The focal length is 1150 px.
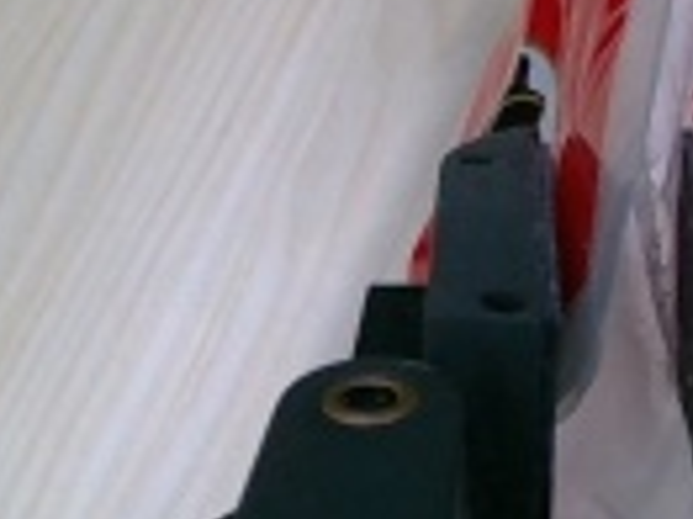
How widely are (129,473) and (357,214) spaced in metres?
0.100

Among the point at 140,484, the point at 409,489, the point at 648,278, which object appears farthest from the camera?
the point at 140,484

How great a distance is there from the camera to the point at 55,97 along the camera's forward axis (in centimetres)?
40.0

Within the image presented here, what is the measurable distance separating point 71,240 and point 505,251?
11.81 inches

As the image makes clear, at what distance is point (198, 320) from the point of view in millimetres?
353

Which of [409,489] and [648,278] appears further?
[648,278]

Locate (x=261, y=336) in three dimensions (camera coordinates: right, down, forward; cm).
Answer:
(-2.3, 2.2, 34.7)

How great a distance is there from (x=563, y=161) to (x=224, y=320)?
24.7 cm

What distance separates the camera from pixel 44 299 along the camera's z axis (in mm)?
366

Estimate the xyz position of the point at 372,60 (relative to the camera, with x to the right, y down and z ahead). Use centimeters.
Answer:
(1.0, -6.6, 38.5)

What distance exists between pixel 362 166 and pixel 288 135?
0.028 metres

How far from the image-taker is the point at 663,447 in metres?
0.111

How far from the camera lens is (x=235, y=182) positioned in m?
0.373

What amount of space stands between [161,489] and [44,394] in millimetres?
48

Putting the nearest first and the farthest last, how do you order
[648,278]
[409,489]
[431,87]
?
[409,489] → [648,278] → [431,87]

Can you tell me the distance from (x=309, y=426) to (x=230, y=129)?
314mm

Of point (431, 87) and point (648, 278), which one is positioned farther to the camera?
point (431, 87)

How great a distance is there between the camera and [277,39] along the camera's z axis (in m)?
0.396

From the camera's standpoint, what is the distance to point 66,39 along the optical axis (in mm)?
411

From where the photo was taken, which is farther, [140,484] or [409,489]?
[140,484]

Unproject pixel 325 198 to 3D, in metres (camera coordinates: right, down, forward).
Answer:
(-0.005, -0.019, 0.364)

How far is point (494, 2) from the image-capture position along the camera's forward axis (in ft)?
1.268

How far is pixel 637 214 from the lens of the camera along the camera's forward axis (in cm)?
10.5
